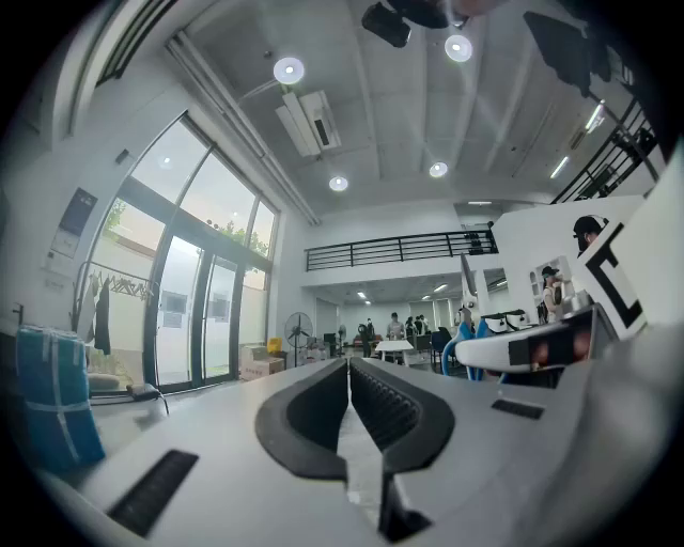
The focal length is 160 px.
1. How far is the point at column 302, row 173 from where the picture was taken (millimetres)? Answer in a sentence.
In this image, the depth of the point at column 302, row 173 is roughly 4396 millimetres.
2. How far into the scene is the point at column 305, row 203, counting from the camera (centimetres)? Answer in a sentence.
The camera is separated from the point at column 305, row 203 by 442.2 centimetres.
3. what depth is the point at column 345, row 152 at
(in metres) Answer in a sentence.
Measured from the camera, the point at column 345, row 152 is 3.866 metres away.
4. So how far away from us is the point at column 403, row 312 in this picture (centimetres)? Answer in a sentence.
The distance from the camera to the point at column 403, row 312 is 628.4 centimetres.
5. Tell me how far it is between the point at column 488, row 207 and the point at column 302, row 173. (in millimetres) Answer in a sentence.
A string stretched from the point at column 488, row 207 to the point at column 302, row 173 would measure 6710 millimetres.
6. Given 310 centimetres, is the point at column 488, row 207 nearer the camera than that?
No.
